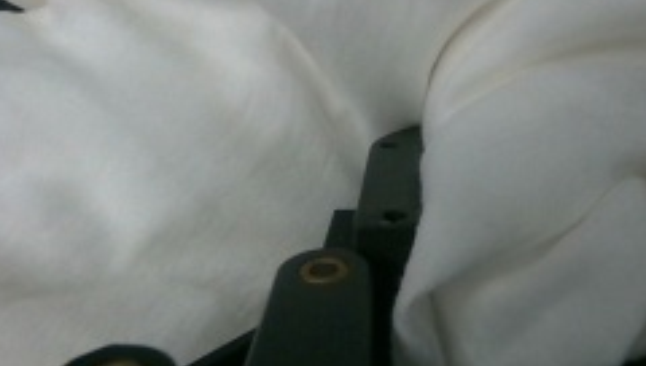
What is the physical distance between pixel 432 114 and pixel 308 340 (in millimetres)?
40

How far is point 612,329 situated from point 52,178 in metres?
0.101

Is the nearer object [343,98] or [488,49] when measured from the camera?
[488,49]

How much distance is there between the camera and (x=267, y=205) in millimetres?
110

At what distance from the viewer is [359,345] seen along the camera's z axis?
0.202 ft

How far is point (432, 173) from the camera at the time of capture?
3.10 inches

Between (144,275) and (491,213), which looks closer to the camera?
(491,213)

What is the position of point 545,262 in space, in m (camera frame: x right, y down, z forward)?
(0.027, 0.010, 0.068)

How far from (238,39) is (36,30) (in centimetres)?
4.5

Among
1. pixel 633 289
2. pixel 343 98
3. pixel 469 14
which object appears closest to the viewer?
pixel 633 289

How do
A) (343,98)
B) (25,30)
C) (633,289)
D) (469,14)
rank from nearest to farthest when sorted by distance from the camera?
(633,289), (469,14), (343,98), (25,30)

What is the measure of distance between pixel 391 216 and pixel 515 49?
29mm

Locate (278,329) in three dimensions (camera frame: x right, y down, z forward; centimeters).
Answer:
(-0.4, 1.6, 6.6)

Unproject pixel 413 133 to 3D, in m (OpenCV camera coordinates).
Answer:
(0.016, -0.009, 0.099)

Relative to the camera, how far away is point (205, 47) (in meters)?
0.116

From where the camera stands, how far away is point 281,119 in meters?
0.110

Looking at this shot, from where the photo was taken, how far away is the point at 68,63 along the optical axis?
0.125 m

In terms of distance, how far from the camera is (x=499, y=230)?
0.068 m

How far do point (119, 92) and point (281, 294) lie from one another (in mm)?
67

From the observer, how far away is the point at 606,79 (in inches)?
2.66

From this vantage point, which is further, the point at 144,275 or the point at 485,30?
the point at 144,275

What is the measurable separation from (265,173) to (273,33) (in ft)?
0.083

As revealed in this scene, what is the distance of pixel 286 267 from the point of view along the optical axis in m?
0.077
